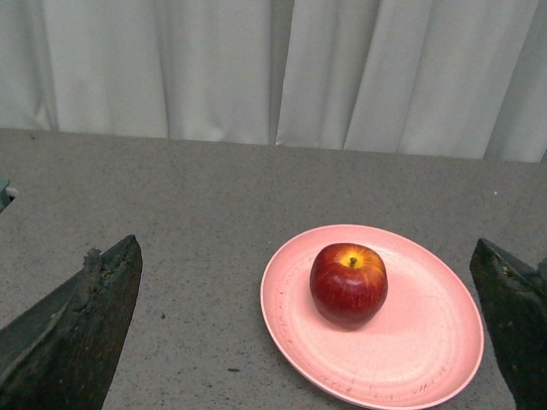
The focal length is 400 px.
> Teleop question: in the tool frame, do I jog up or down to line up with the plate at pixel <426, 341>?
Down
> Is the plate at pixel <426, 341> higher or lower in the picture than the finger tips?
Lower
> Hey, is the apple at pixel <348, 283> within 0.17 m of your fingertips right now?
No
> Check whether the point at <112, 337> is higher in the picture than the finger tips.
No
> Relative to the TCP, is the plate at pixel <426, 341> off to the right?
Yes
